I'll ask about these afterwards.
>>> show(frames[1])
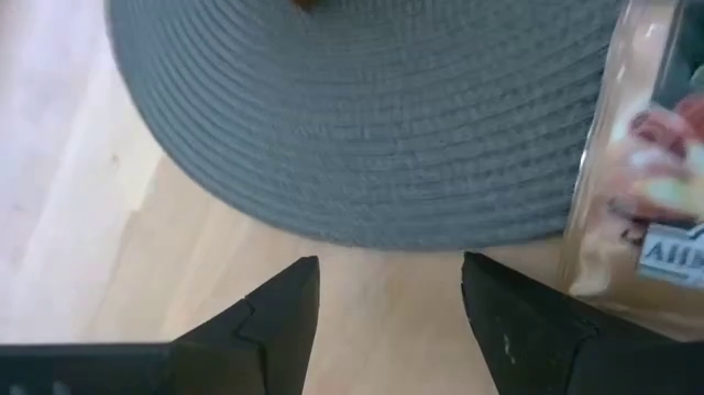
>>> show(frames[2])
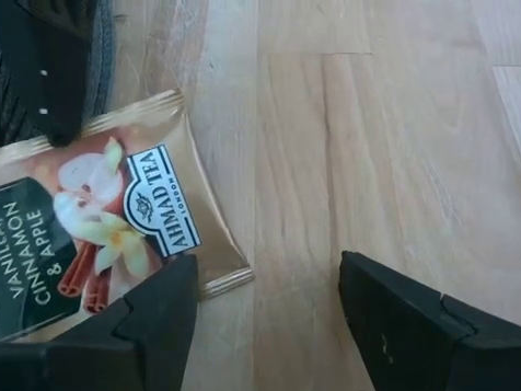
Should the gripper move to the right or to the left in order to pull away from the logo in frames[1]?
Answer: left
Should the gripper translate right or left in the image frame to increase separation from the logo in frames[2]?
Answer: right
